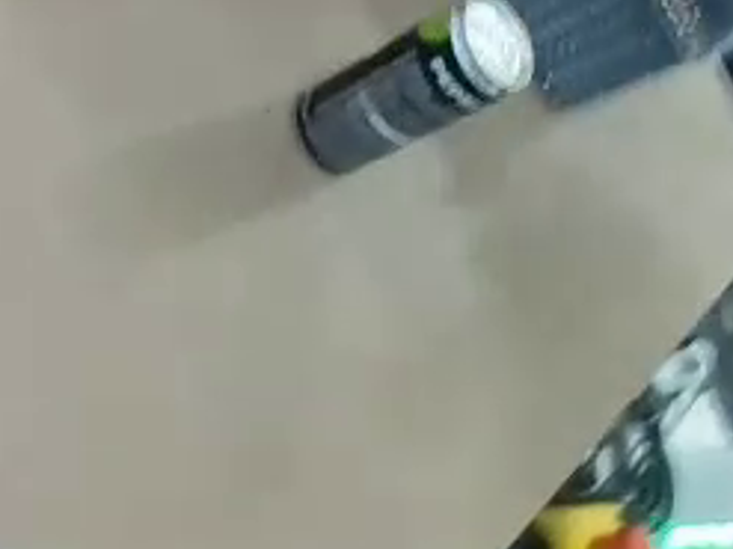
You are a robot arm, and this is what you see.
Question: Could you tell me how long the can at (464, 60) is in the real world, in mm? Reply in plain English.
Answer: The real-world length of the can at (464, 60) comes to approximately 142 millimetres.

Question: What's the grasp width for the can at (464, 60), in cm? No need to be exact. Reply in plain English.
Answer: For the can at (464, 60), the width is 5 centimetres.

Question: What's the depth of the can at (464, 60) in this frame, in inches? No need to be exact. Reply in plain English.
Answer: From the lens, the can at (464, 60) is about 21 inches away.

